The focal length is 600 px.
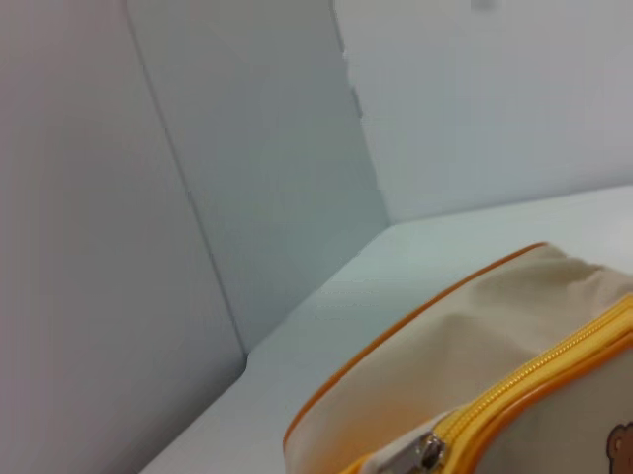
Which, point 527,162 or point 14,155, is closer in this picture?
point 14,155

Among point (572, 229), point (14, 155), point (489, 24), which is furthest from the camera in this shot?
point (489, 24)

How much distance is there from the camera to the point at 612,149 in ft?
2.289

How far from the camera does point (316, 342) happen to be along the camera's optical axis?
1.796ft

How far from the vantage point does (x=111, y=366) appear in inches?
17.57

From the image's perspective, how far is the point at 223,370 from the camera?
545 mm

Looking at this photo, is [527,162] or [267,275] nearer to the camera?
[267,275]

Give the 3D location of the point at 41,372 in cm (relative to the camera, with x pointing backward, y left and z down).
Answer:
(-40.0, 17.7, 8.8)

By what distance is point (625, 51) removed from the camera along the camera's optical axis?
65.9 cm

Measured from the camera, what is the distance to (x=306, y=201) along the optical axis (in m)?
0.689

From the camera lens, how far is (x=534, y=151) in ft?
2.402

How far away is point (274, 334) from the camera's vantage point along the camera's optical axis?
600 mm

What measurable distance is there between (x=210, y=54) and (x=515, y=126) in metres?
0.376

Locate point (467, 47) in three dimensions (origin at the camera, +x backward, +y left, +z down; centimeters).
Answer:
(-72.2, -18.7, -22.9)

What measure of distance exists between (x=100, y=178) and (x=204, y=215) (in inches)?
4.45

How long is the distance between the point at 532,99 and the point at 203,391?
0.500 metres

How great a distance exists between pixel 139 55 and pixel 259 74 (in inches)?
6.35
